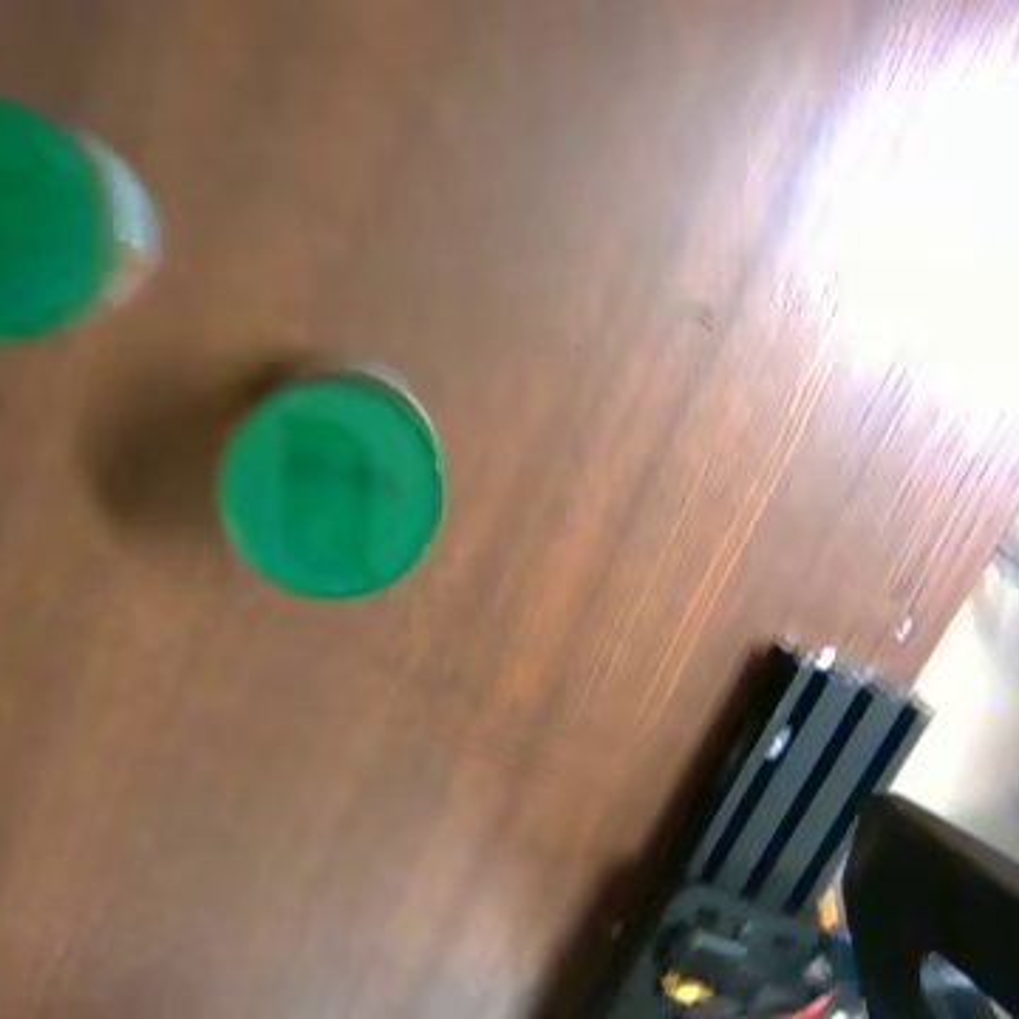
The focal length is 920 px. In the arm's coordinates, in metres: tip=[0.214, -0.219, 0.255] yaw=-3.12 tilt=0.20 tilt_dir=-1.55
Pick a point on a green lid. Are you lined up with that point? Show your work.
Green lid: pixel (332, 462)
Where the gripper would land: (379, 487)
Offset right in the picture ≈ -0.014 m
Offset up in the picture ≈ 0.007 m
Picture right, in the arm's axes = (cos(yaw), sin(yaw)) = (cos(-3.12), sin(-3.12)) = (-1.000, -0.022)
Picture up, in the arm's axes = (-sin(yaw), cos(yaw)) = (0.022, -1.000)
Move = offset right × picture right + offset up × picture up = -0.014 × (-1.000, -0.022) + 0.007 × (0.022, -1.000) = (0.014, -0.007) m
Target = tip + move = (0.214, -0.219) + (0.014, -0.007) = (0.228, -0.226) m
Distance to move = √(0.014² + (-0.007)²) = 0.016 m
Lined up (within 0.02 m)? 0.016 < 0.02, so yes
